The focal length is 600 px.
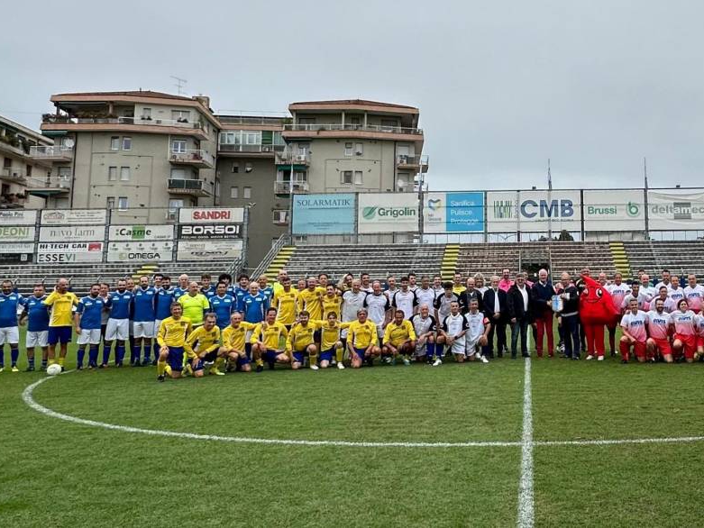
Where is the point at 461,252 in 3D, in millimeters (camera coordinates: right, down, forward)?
(6033, -625, 33221)

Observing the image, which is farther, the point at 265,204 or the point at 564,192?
the point at 265,204

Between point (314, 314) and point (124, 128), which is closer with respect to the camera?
point (314, 314)

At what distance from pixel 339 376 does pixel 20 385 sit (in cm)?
529

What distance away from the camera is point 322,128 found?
164 feet

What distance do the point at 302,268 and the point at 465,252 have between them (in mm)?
9049

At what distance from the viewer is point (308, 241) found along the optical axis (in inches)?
1383

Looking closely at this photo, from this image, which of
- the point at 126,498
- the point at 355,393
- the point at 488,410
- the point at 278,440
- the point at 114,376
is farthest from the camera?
the point at 114,376

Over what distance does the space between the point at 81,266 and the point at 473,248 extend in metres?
22.7

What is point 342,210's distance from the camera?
34.2 metres

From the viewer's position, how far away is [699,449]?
5372mm

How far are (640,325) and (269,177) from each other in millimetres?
45630

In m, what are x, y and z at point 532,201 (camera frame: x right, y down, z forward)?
(9.63, -3.35, 32.12)

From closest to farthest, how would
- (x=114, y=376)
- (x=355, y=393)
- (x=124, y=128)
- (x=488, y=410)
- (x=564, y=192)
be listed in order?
(x=488, y=410) → (x=355, y=393) → (x=114, y=376) → (x=564, y=192) → (x=124, y=128)

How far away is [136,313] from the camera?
12550 mm

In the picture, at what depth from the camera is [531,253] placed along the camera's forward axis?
107 feet

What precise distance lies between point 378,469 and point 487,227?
2861 cm

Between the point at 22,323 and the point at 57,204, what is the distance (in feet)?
140

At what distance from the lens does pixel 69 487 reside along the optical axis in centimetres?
466

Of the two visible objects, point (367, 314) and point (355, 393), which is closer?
point (355, 393)

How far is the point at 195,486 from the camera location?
467 centimetres

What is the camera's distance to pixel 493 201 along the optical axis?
32401 mm

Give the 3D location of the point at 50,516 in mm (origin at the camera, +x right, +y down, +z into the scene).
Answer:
(-2080, 1746, 4102)
